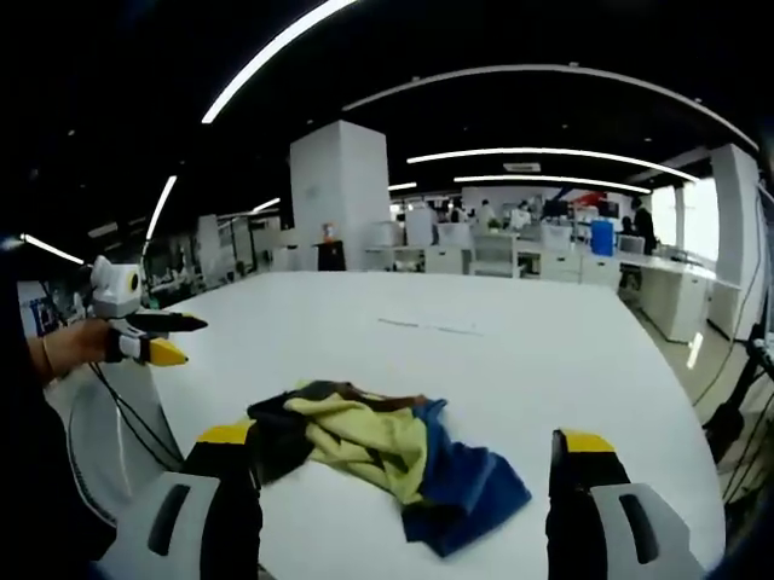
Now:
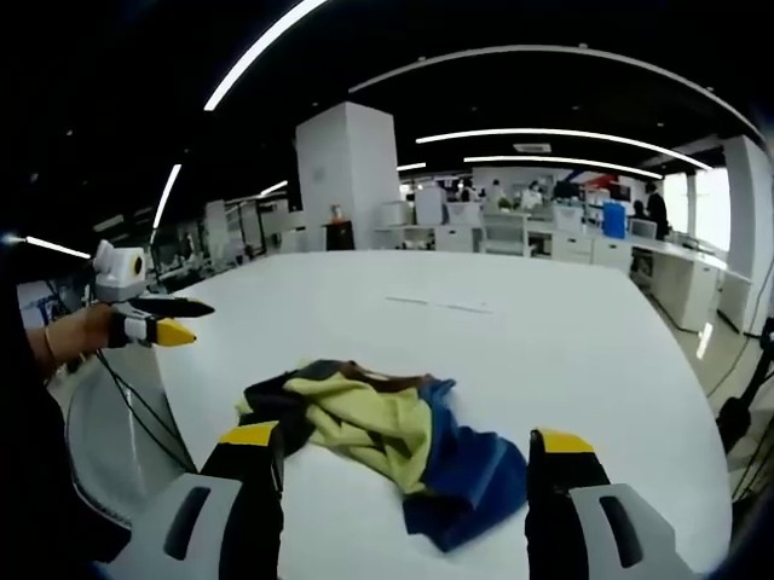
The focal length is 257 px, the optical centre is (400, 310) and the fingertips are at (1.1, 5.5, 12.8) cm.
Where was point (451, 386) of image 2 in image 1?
[443, 405]
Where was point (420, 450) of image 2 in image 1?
[416, 464]
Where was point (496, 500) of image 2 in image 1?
[489, 509]
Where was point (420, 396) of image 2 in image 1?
[415, 415]
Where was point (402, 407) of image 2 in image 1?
[398, 426]
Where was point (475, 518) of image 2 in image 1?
[470, 525]
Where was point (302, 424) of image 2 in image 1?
[302, 442]
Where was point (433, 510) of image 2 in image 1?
[430, 519]
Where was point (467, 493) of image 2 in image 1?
[462, 502]
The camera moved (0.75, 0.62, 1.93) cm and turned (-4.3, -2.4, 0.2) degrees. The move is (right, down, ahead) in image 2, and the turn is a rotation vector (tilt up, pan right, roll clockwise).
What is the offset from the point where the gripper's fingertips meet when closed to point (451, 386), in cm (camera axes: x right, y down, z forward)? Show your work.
Same point in image 1: (443, 405)
Lens distortion: small
Corrected for the turn = (443, 405) rotated by (4.3, 2.4, -0.2) degrees = (453, 384)
Shift in x = 453 - 451 = 2 px, too small to triangulate
Estimated depth ~ 30.0 cm
Right of the camera ~ 6.2 cm
Down from the camera ~ 9.3 cm
From the fingertips = (right, down, depth) - fingertips = (6.2, 9.3, 30.0) - (1.1, 5.5, 12.8) = (5.1, 3.8, 17.2) cm
Between the fingers? no
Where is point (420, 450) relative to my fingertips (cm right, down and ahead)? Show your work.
Same point in image 1: (416, 464)
Lens distortion: too large to triangulate
Estimated depth ~ 19.5 cm
Right of the camera ~ 1.7 cm
Down from the camera ~ 11.9 cm
From the fingertips = (right, down, depth) - fingertips = (1.7, 11.9, 19.5) - (1.1, 5.5, 12.8) = (0.6, 6.4, 6.7) cm
Between the fingers? no
